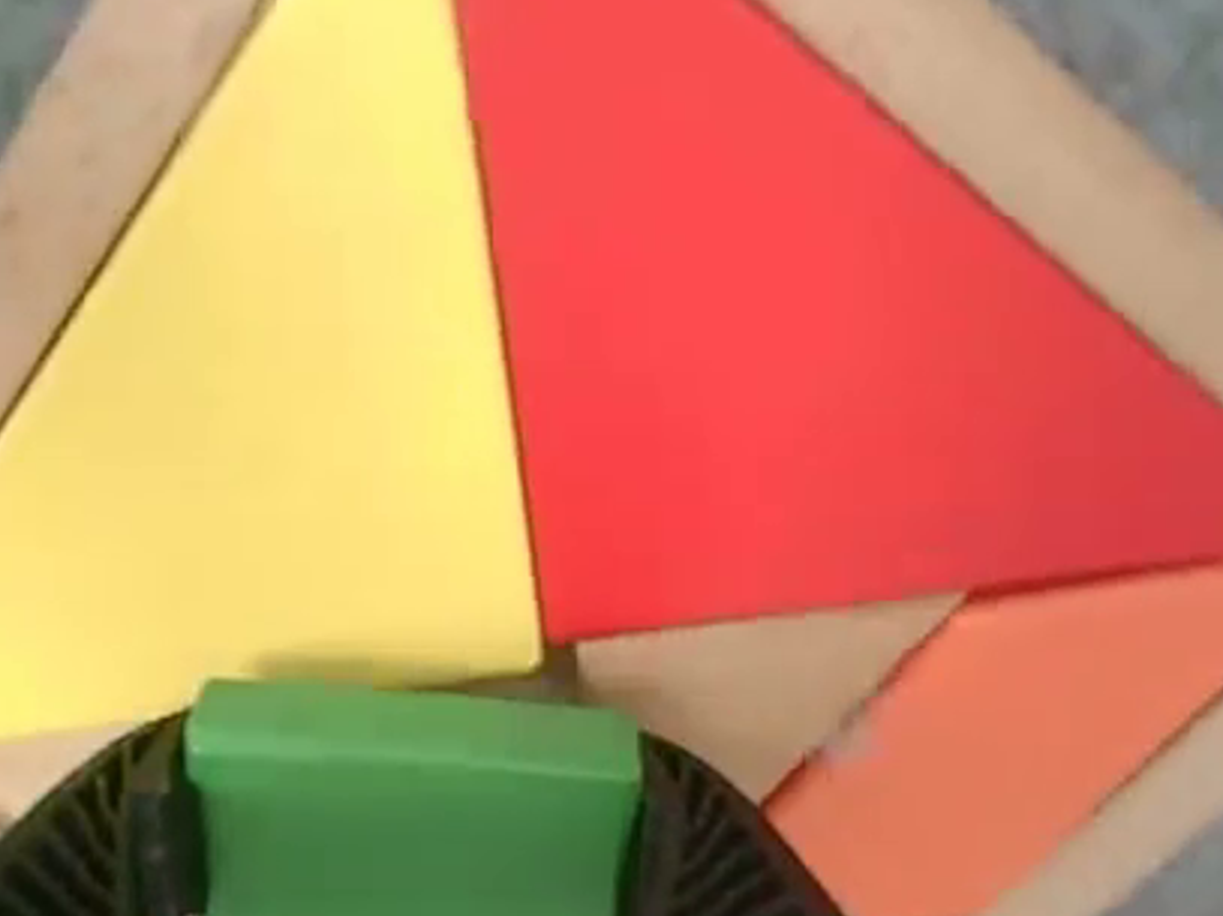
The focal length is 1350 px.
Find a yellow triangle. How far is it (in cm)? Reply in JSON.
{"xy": [250, 476], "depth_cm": 11.7}
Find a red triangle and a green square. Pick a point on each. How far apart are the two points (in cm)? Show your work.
Red triangle: pixel (812, 385), depth ≈ 11.4 cm
Green square: pixel (410, 845), depth ≈ 11.1 cm
Gap across the image ≈ 5.1 cm
Depth gap = 11.4 - 11.1 = 0.3 cm
Total distance = √(gap across the image² + depth gap²) = √(5.1² + 0.3²) = 5.1 cm
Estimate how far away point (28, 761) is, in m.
0.135
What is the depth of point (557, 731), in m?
0.111
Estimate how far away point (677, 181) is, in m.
0.107
